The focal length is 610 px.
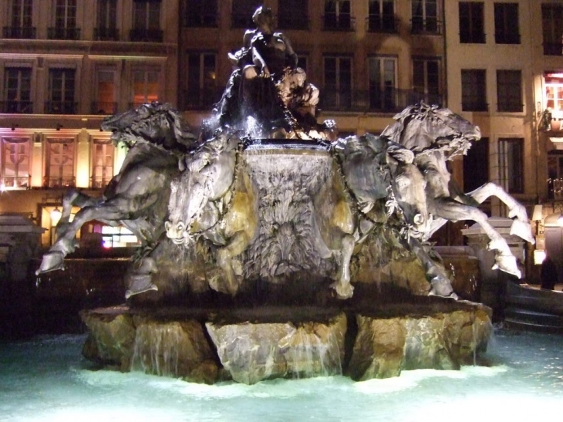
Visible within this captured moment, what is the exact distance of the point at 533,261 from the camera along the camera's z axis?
73.9 ft

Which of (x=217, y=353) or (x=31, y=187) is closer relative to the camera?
(x=217, y=353)

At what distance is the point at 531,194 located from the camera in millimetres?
30703

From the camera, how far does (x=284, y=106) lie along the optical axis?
10617 millimetres

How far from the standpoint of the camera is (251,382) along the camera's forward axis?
6.81 metres

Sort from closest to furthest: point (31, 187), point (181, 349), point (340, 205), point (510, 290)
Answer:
point (181, 349) < point (340, 205) < point (510, 290) < point (31, 187)

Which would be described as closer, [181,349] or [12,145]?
[181,349]

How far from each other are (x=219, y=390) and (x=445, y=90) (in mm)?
28354

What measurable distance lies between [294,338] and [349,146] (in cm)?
284

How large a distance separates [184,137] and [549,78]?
1105 inches

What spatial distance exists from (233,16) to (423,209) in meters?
26.4

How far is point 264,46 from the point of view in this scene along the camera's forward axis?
1159 centimetres

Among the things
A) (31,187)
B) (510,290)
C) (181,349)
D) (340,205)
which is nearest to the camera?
(181,349)

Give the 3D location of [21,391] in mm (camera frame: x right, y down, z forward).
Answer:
(-2807, 1947, 6582)

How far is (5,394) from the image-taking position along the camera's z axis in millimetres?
6441

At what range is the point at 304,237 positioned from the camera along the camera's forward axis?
29.1 ft

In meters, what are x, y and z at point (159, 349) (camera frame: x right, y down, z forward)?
(-1.41, 1.60, 7.06)

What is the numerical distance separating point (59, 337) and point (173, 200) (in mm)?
5588

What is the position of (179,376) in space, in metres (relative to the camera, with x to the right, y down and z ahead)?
(-1.17, 1.90, 7.02)

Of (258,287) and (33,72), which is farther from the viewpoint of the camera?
(33,72)

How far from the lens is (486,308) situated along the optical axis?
26.2 feet

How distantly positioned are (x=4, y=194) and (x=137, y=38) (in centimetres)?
1025

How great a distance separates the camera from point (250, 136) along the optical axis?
900 centimetres
